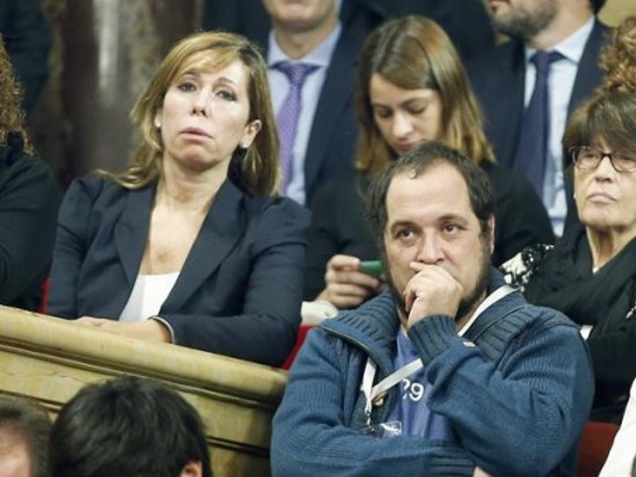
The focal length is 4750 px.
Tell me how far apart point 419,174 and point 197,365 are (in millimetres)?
652

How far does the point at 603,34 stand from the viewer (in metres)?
14.6

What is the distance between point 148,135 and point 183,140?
0.86ft

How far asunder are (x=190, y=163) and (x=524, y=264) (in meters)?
0.89

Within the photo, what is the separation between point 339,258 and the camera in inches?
489

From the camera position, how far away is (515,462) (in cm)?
955

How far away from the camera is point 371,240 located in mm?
13383

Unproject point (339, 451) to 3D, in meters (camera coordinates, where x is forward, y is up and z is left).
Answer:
(9.77, -0.44, -0.04)

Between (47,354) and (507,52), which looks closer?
(47,354)

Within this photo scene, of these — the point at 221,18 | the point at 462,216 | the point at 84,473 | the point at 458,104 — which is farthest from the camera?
the point at 221,18

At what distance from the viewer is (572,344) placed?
391 inches

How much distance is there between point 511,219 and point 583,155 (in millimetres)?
1022

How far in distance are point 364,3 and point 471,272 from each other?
5.43 m

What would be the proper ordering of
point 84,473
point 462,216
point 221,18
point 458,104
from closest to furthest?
1. point 84,473
2. point 462,216
3. point 458,104
4. point 221,18

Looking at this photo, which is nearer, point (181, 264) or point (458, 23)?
point (181, 264)

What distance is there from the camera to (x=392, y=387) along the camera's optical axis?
33.1 ft

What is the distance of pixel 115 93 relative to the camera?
16345 mm

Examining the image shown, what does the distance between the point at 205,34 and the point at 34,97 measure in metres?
3.77

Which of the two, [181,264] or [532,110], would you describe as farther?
[532,110]

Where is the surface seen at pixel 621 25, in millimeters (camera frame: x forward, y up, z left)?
(12929, 579, -825)

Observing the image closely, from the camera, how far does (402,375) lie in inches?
395

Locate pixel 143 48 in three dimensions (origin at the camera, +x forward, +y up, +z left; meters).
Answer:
(16.39, 0.66, 0.60)

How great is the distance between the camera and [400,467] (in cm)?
963
